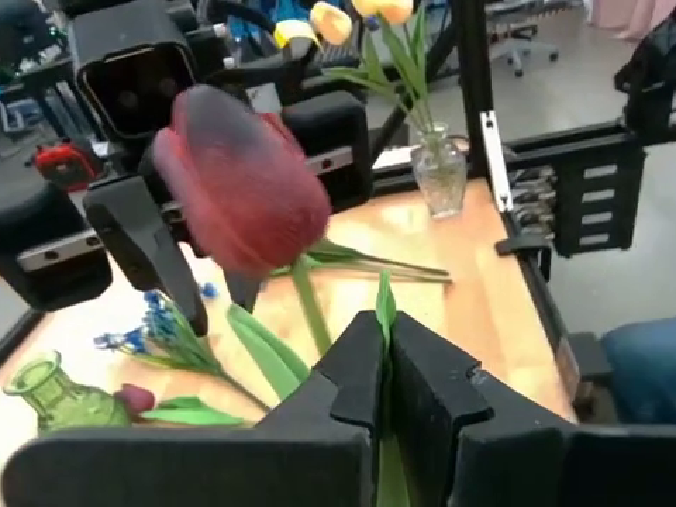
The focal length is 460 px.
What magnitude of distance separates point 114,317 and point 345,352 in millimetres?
701

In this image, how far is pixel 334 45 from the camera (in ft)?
1.641

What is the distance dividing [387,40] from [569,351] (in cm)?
38.2

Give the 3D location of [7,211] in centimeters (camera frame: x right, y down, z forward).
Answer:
(-15.0, -1.9, 20.4)

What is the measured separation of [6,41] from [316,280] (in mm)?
4488

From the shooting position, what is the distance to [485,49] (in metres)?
0.640

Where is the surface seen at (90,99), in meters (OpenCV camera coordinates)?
(-0.108, -0.067, 0.198)

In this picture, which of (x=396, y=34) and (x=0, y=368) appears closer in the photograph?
(x=396, y=34)

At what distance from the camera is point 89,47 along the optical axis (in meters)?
0.196

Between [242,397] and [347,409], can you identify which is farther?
[242,397]

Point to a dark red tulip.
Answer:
(241, 190)

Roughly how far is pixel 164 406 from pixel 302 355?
0.161 meters

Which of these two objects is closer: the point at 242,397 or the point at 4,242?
the point at 4,242

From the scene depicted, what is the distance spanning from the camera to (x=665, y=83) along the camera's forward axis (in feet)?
2.107

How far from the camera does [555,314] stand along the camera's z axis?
483 millimetres

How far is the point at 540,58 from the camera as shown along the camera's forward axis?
146.08 inches

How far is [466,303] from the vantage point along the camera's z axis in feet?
1.730

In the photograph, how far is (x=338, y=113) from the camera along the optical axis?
0.225m
